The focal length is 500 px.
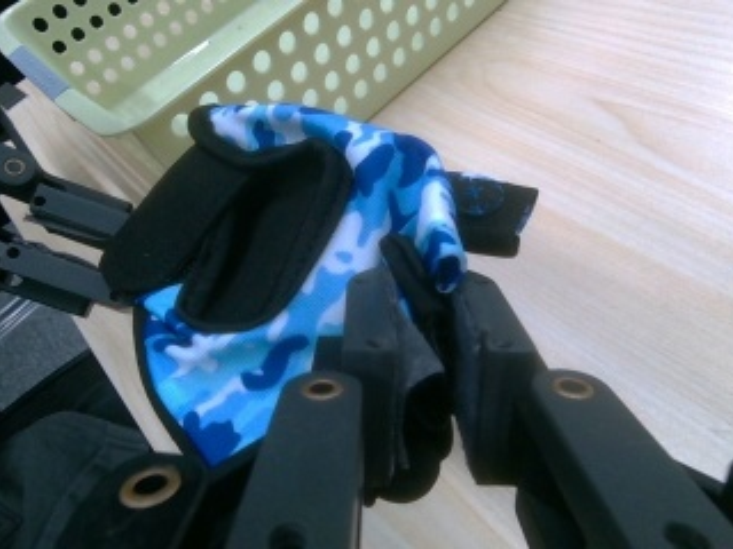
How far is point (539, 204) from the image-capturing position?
8.77 inches

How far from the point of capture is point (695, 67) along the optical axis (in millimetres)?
242

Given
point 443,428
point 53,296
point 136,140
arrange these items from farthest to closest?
point 136,140
point 53,296
point 443,428

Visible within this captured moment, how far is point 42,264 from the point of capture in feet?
0.44

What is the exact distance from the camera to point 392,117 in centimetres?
28.1

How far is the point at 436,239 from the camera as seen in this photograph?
0.08 meters

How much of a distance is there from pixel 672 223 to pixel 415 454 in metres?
0.17

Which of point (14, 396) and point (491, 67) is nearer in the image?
point (491, 67)

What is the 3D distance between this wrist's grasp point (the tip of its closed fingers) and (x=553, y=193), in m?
0.14

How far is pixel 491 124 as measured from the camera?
258mm

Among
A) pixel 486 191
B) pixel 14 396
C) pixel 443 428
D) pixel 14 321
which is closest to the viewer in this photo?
pixel 443 428

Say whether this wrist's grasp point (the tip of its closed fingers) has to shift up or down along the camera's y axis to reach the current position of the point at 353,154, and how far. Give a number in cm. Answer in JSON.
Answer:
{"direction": "up", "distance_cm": 2.8}

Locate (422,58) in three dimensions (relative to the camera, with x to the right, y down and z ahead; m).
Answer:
(0.032, -0.125, 0.285)

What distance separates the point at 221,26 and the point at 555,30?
0.26 m

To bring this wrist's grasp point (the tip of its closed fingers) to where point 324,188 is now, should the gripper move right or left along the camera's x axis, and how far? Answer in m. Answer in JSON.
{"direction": "left", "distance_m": 0.018}

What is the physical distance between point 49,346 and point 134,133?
1198 millimetres

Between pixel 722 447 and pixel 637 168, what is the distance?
12.1 centimetres

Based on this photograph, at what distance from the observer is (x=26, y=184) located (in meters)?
0.14

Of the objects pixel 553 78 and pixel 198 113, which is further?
pixel 553 78

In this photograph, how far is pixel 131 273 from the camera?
129mm

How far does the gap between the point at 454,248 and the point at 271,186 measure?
1.91 inches

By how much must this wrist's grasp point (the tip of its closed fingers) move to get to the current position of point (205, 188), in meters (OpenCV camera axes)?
(-0.046, -0.026, 0.000)

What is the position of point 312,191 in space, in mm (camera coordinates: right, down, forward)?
(-11, -17, 99)

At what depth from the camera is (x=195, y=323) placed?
0.09 metres

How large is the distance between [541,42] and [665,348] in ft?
0.64

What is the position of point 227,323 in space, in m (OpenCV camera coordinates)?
(-0.026, 0.009, 0.094)

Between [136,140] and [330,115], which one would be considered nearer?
[330,115]
